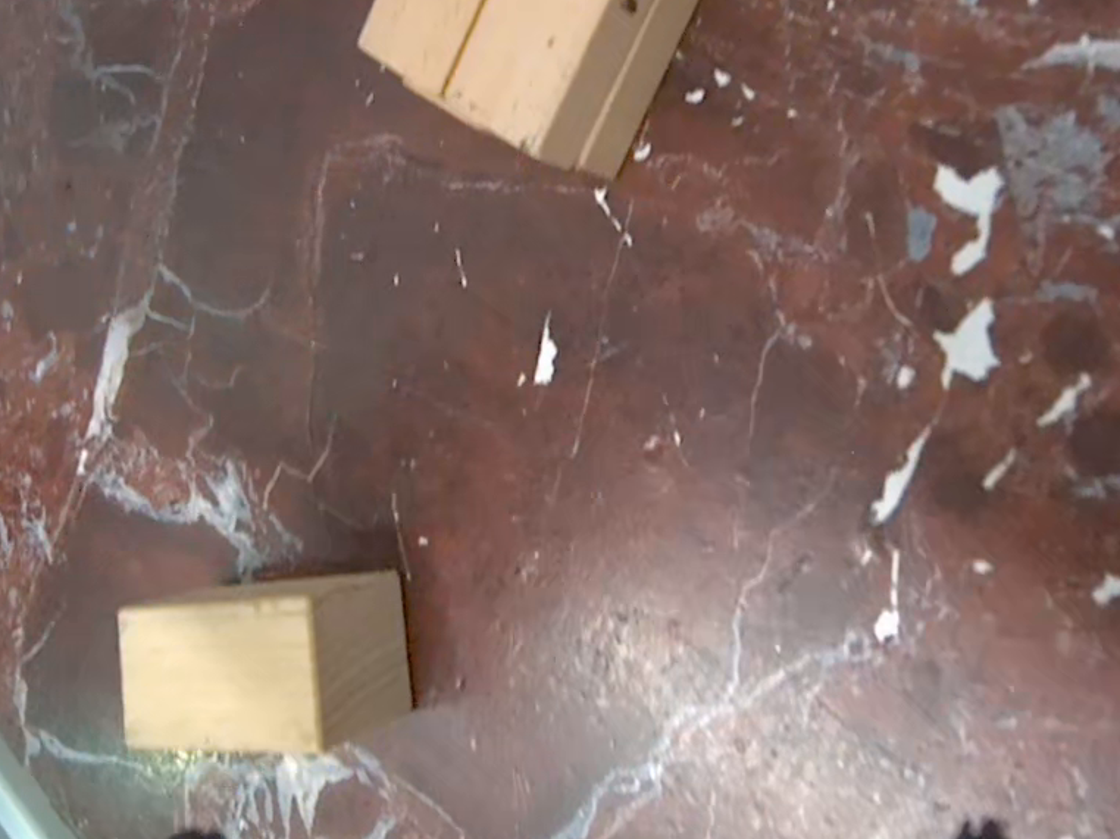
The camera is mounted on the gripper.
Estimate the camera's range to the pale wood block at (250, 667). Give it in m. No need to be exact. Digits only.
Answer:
0.21
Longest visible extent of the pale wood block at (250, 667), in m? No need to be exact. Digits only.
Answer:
0.07
